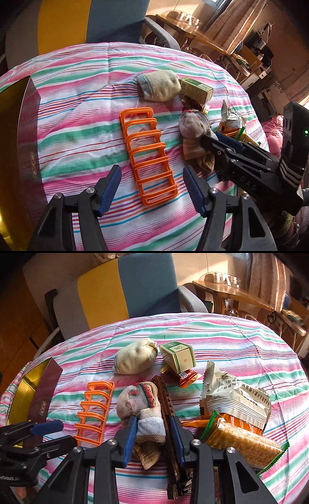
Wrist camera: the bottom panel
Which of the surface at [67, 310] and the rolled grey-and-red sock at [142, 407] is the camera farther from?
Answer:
the surface at [67, 310]
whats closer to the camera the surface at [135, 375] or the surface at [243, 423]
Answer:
the surface at [243, 423]
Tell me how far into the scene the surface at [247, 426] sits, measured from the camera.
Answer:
7.9 centimeters
